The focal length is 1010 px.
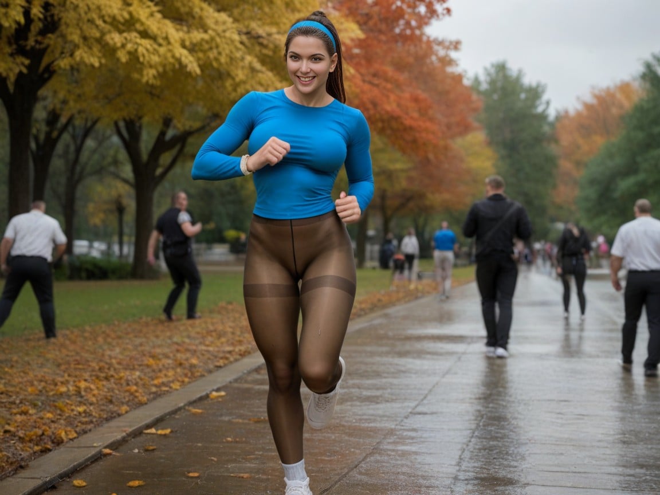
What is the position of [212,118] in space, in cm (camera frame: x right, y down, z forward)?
(-344, -378, 2966)

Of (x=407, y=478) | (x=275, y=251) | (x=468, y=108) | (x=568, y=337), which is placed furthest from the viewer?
(x=468, y=108)

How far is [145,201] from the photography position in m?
31.5

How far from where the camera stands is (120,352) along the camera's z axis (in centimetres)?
1095

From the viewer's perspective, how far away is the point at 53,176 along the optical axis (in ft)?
140

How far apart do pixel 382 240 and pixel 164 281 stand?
33.0 m

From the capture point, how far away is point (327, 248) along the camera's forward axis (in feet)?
14.2

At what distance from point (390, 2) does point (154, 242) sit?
15173mm

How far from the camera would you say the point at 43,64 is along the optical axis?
738 inches

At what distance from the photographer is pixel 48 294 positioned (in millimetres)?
12320

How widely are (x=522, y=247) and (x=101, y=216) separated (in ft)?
138

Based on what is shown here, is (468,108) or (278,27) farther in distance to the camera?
(468,108)

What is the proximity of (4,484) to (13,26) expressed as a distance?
430 inches

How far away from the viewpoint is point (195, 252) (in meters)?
61.2

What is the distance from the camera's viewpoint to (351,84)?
23.6 m

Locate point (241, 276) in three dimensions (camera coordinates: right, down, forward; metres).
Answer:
(-3.12, 1.02, 35.72)

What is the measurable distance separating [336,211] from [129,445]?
2665 mm

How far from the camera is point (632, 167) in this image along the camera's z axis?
55.0 m

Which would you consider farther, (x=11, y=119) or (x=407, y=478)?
(x=11, y=119)

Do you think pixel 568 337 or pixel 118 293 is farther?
pixel 118 293

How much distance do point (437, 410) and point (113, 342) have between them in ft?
19.0

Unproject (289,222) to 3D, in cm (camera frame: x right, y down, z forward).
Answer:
(-17, -11, 427)

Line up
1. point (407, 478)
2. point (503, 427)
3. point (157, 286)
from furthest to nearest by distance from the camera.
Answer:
point (157, 286), point (503, 427), point (407, 478)
